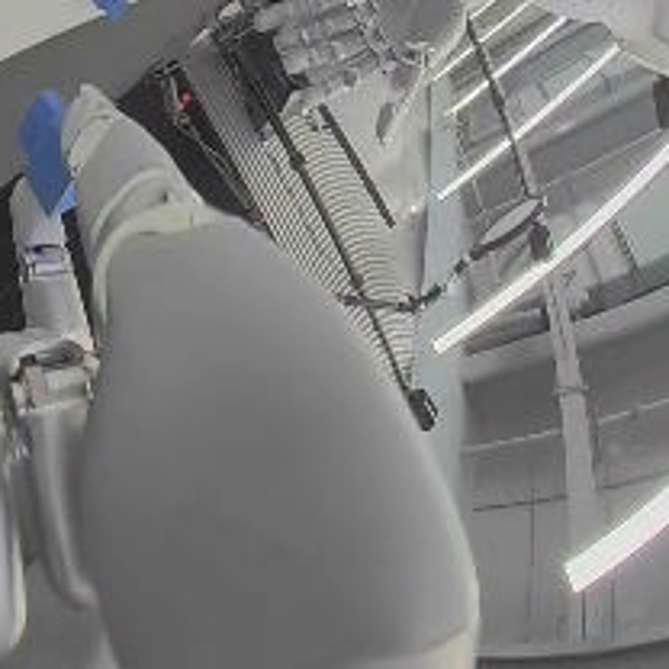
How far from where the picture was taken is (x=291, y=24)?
15.28 inches

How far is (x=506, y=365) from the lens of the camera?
144.31 inches

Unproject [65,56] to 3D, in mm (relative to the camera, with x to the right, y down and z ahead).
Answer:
(-204, -184, 270)

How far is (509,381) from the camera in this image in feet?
11.765

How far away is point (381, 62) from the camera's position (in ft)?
1.284

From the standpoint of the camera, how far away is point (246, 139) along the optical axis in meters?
1.178

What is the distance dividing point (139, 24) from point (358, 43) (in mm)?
224

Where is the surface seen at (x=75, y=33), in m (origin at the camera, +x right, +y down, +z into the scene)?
(-0.179, -0.183, 0.247)

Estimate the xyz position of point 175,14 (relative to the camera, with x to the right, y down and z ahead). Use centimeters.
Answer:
(-17.8, -32.6, 46.1)

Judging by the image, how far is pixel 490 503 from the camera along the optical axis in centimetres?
317.5

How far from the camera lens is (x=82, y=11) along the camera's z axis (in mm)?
214

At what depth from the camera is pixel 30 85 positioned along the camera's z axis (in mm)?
248

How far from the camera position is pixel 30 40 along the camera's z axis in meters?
0.184

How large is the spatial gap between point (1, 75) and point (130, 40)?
240 millimetres

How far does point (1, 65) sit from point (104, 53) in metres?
0.195
